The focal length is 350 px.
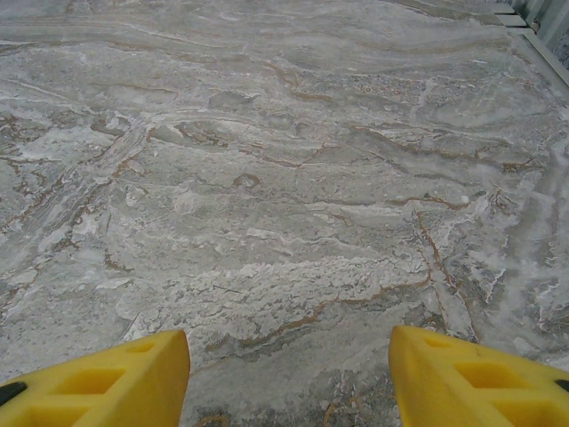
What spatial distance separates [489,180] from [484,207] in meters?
0.023

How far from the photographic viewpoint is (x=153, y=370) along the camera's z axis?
0.238 ft

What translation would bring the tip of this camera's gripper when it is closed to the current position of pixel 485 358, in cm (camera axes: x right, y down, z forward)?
(4.0, -0.5, -2.2)

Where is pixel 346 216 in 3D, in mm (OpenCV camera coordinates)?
(32, 1, 186)

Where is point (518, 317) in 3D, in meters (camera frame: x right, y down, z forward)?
(0.105, 0.046, 0.155)

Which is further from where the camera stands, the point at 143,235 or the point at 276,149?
the point at 276,149

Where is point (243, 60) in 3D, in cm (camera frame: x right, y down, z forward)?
(-3.4, -12.3, 27.6)

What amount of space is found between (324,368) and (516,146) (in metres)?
0.189

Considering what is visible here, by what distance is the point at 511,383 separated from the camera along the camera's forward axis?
2.61 inches

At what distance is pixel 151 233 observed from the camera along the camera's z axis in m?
0.177

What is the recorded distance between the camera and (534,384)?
61 mm

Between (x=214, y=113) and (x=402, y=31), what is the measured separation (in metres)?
0.196

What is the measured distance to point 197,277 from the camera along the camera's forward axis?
163 millimetres

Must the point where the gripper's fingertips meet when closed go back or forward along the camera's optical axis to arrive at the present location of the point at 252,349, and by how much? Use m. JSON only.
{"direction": "forward", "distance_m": 0.051}

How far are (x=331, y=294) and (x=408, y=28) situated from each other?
27.4cm

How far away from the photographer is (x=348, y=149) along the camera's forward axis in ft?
0.712

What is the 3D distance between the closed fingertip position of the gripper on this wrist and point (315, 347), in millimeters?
57

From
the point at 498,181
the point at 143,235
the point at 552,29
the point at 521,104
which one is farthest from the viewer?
the point at 552,29

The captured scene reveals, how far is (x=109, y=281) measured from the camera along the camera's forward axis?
0.528 ft

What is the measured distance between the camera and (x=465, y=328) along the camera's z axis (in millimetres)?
151

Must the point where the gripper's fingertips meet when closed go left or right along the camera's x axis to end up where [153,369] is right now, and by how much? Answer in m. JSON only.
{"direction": "left", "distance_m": 0.029}

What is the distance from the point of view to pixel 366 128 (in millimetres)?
229

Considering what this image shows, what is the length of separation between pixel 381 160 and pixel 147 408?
181mm

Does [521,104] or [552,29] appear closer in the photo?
[521,104]

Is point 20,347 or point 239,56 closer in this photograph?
point 20,347

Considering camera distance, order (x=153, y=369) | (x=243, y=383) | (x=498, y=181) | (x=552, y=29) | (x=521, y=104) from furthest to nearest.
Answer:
(x=552, y=29) > (x=521, y=104) > (x=498, y=181) > (x=243, y=383) > (x=153, y=369)

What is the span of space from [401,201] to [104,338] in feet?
0.526
